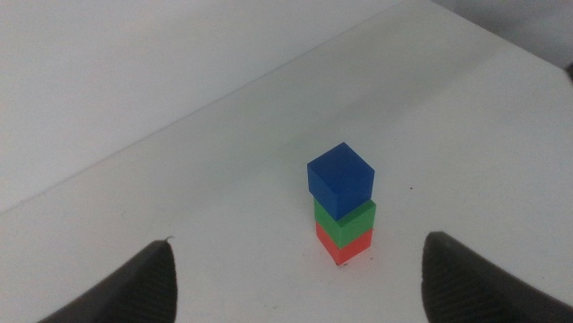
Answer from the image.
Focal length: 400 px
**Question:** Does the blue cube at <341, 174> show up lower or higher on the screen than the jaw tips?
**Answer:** Higher.

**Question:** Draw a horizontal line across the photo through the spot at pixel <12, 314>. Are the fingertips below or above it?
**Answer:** Above.

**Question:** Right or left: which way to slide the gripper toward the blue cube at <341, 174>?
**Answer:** Right.

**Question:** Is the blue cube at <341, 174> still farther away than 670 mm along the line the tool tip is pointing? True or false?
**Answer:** False.

